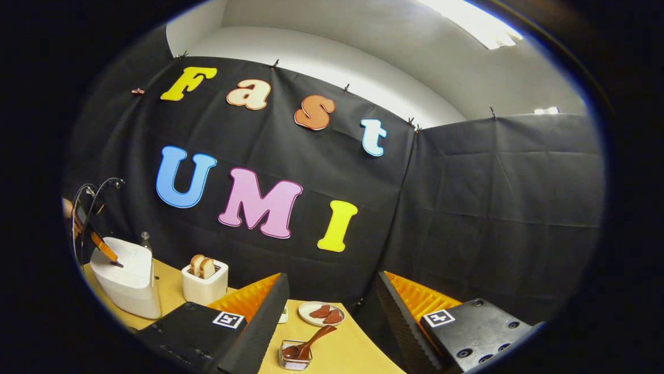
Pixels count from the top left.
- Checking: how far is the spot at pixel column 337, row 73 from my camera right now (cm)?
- ~113.5cm.
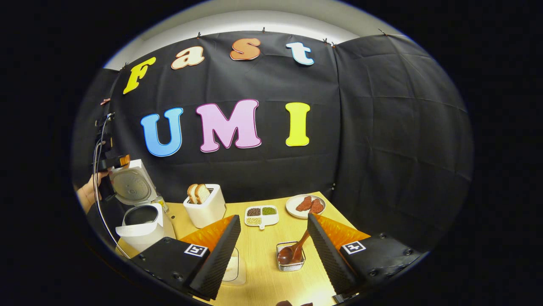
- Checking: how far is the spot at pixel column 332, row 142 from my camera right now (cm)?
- ~90.3cm.
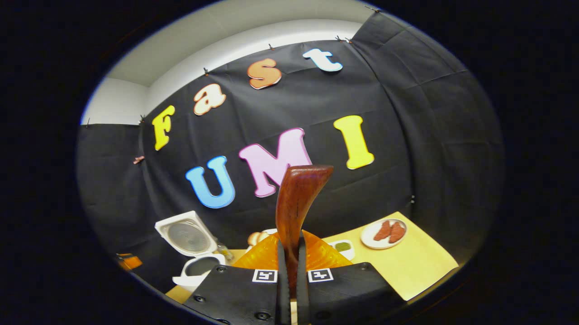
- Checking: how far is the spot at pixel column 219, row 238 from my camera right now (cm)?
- ~78.3cm.
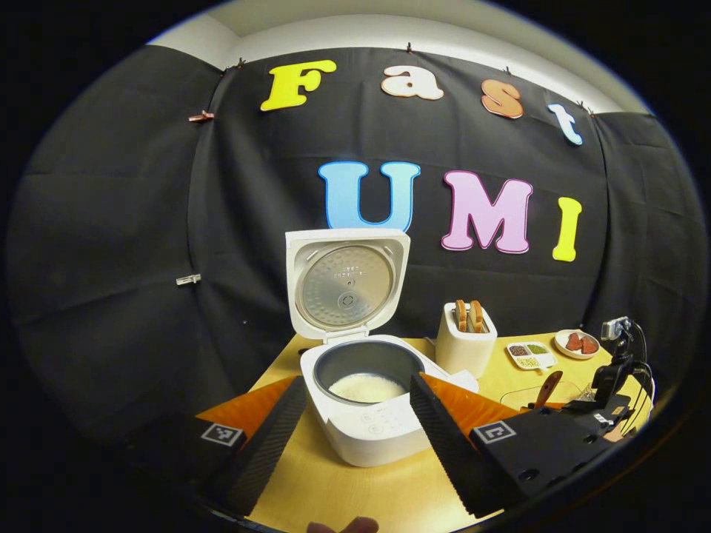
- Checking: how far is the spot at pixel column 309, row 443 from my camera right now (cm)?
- ~31.6cm.
